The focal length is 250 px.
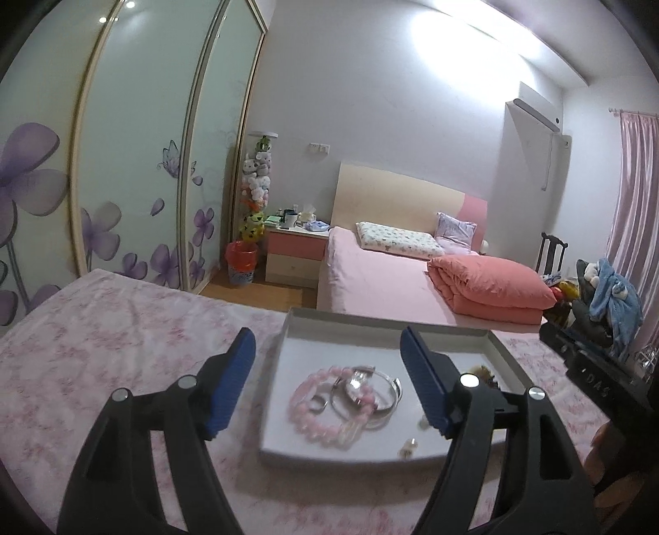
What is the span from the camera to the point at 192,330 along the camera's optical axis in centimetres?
28.6

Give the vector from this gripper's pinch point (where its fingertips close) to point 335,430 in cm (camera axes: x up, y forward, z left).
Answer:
(-11.0, 6.3, -0.6)

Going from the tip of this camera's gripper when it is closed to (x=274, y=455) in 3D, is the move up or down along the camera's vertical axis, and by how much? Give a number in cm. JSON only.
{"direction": "down", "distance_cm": 9.7}

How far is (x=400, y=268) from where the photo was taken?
4.949ft

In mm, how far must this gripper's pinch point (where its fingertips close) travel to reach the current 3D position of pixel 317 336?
199

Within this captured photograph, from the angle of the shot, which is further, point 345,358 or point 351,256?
point 351,256

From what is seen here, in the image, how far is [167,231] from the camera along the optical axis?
115.8 cm

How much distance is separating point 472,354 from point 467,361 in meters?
0.024

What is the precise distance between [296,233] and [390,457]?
1739 millimetres

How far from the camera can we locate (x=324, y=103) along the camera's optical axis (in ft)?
5.879

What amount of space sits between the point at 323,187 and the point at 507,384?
1999 millimetres

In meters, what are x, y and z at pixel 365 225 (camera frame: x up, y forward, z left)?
(0.340, 1.962, -0.285)

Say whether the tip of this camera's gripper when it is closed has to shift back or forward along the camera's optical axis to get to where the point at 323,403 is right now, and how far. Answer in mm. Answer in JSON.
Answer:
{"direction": "forward", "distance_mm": 95}

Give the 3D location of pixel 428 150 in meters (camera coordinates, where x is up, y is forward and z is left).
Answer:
(1.039, 1.932, -0.880)

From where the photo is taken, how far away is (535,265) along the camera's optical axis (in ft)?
7.160

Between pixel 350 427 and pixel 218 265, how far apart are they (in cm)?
203.7

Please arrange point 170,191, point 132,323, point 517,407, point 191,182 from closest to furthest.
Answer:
1. point 517,407
2. point 132,323
3. point 170,191
4. point 191,182

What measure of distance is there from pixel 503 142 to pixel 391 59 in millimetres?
1357

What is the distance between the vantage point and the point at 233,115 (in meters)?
1.607

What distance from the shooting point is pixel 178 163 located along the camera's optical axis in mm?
1110

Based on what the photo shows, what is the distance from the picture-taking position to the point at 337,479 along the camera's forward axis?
0.493ft

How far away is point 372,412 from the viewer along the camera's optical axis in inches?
8.27

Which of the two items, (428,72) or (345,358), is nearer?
(345,358)

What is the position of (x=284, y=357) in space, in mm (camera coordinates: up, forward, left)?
(-103, 277, 51)

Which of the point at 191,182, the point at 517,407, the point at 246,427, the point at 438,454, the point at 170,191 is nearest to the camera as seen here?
the point at 517,407

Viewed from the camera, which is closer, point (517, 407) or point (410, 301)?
point (517, 407)

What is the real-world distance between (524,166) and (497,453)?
2901mm
